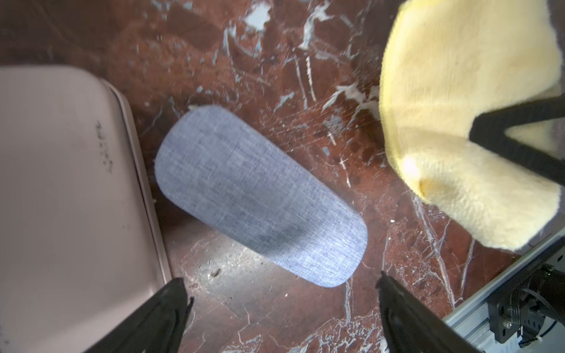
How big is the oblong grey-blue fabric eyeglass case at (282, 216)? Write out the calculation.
Real size ≈ 15.3 cm
Edge pixels: (168, 132), (354, 270)
Size in pixels = √((354 − 168)² + (270 − 132)²) = 232 px
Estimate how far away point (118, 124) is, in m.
0.11
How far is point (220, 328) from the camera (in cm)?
15.6
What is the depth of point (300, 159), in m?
0.16
